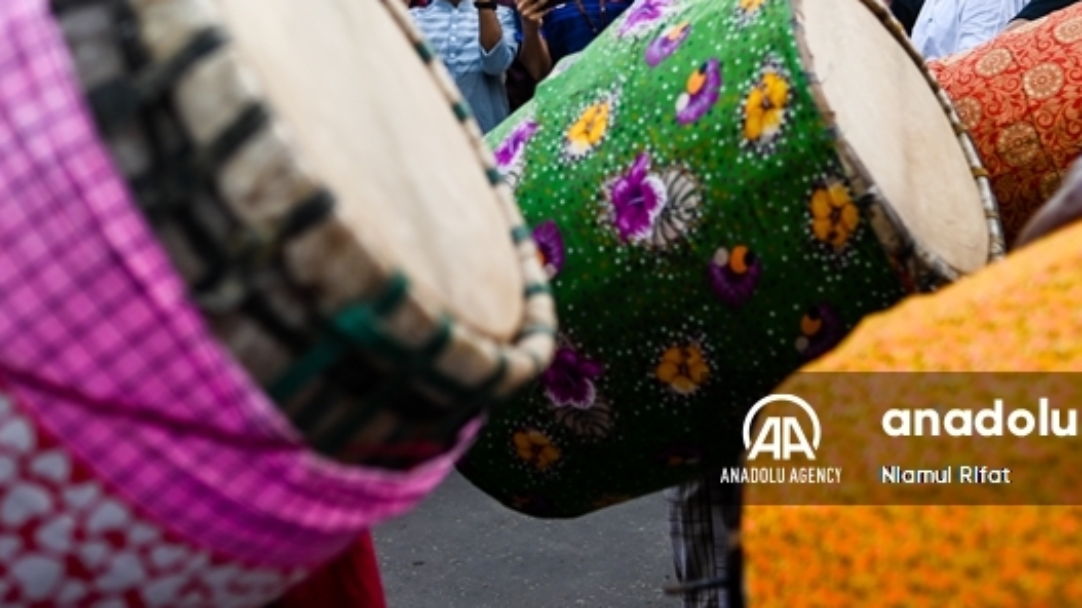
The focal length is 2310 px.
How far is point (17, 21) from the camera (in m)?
2.171
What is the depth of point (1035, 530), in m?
2.218
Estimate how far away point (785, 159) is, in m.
2.967
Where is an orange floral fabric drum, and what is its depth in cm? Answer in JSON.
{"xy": [1050, 91], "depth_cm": 352.6}
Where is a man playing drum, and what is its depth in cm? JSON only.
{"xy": [707, 512], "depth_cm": 369.2}
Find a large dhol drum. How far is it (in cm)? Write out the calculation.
Position in the image: (719, 226)
Endpoints: (501, 500), (883, 9)
Span in the image = sqrt((883 - 501)^2 + (500 - 9)^2) = 622 px
True span: about 83.2 cm
Depth = focal length * true span / span in the image = 2310 * 83.2 / 622 = 309.0 cm
